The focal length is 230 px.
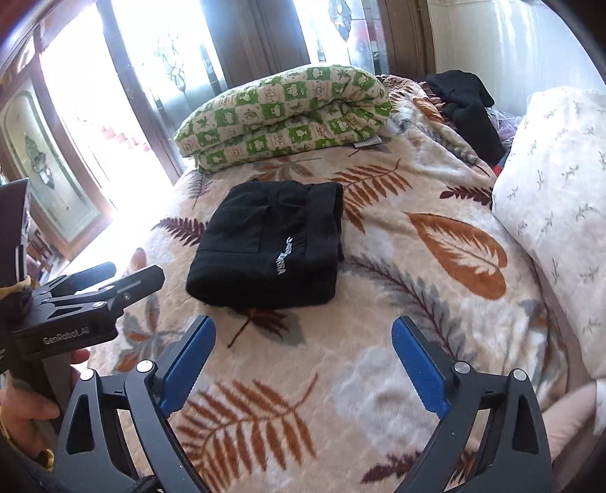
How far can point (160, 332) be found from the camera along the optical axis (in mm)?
256

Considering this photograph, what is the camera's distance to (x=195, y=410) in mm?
189

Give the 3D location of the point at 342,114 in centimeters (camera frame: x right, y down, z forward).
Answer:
(8.7, -28.9, 42.3)

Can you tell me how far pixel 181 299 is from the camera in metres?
0.286

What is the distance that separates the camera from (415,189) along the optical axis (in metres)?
0.331

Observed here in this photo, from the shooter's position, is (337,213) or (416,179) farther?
(416,179)

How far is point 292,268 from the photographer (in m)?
0.237

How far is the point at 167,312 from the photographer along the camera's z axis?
10.86 inches

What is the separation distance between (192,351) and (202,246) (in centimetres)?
21.2

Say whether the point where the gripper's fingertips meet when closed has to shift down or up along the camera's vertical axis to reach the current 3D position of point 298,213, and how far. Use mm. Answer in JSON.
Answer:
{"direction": "up", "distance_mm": 83}

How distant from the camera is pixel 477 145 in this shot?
11.93 inches

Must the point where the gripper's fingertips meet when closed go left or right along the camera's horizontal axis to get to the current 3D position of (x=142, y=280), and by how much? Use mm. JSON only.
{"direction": "left", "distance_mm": 105}

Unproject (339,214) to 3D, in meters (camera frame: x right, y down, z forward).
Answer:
(0.045, -0.044, 0.270)

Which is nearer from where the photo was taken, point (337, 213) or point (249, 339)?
point (249, 339)

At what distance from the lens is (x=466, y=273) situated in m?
0.227

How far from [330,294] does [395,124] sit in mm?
467

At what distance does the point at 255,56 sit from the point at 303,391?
3.907 feet

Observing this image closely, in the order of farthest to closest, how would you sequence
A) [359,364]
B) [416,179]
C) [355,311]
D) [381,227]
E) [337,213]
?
1. [416,179]
2. [381,227]
3. [337,213]
4. [355,311]
5. [359,364]

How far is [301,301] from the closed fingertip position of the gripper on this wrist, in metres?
0.119

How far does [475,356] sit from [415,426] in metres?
0.093

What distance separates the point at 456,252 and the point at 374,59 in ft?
3.339

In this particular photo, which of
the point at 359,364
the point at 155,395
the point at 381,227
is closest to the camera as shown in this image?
the point at 155,395

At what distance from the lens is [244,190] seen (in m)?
0.332

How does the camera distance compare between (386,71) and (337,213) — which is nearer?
(337,213)

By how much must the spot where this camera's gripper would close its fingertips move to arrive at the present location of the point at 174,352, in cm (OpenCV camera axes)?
(-5.6, 0.7, -4.7)

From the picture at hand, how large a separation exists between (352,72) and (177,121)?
3.798 feet

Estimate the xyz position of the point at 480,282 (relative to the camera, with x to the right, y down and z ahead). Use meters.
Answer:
(0.214, 0.036, 0.215)
